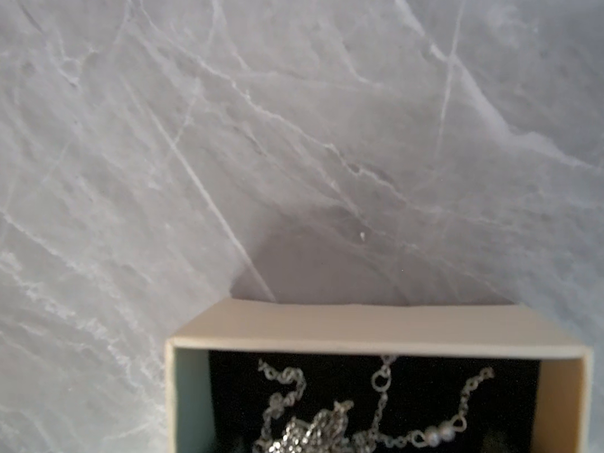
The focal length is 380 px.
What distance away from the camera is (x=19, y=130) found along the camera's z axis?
0.390ft

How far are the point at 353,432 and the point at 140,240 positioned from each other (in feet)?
0.251

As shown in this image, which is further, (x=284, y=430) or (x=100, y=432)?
(x=100, y=432)

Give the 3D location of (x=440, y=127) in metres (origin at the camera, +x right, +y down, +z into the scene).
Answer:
(0.038, -0.025, 0.098)

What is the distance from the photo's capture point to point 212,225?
11.1 cm

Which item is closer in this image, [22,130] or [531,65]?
[531,65]

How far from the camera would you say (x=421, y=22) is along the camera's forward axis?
97 millimetres

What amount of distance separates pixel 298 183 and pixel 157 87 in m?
0.045

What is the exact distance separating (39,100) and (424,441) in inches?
5.33

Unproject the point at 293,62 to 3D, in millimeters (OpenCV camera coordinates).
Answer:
(-1, -41, 104)

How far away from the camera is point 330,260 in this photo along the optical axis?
10.6 cm

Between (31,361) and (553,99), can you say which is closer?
(553,99)

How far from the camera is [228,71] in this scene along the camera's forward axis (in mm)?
107

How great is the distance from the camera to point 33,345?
0.406 ft

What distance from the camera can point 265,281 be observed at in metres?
0.110

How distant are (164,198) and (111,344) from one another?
0.043m

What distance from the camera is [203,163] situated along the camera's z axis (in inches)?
4.35

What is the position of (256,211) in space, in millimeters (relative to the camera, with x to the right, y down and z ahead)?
(-12, -4, 109)

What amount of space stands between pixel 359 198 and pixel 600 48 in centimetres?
7.4

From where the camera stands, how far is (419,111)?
9.9 cm

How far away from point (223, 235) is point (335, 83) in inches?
1.97
